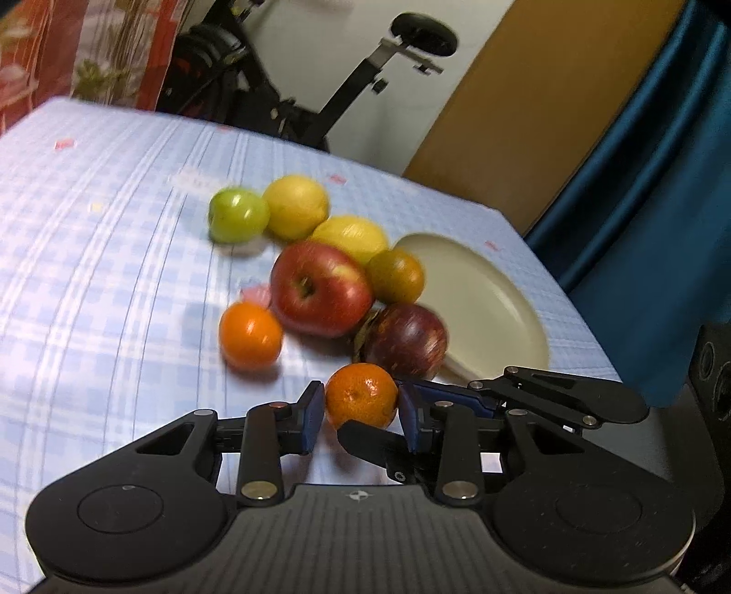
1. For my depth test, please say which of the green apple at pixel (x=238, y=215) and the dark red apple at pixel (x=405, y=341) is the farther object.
I'd go with the green apple.
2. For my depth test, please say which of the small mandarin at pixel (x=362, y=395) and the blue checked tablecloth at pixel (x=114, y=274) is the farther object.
I'd go with the blue checked tablecloth.
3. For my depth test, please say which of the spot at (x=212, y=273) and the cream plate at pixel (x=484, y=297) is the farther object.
I'd go with the cream plate at pixel (x=484, y=297).
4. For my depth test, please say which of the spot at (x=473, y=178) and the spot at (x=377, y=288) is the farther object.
I'd go with the spot at (x=473, y=178).
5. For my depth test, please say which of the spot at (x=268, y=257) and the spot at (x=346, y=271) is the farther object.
I'd go with the spot at (x=268, y=257).
